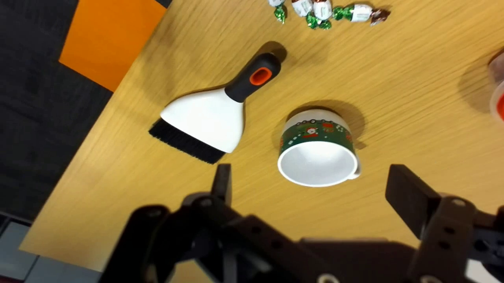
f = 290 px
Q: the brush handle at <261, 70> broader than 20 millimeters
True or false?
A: true
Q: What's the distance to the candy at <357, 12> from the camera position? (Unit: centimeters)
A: 34.4
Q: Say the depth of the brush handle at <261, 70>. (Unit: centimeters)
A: 39.8
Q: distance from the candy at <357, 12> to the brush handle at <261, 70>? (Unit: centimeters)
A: 13.7
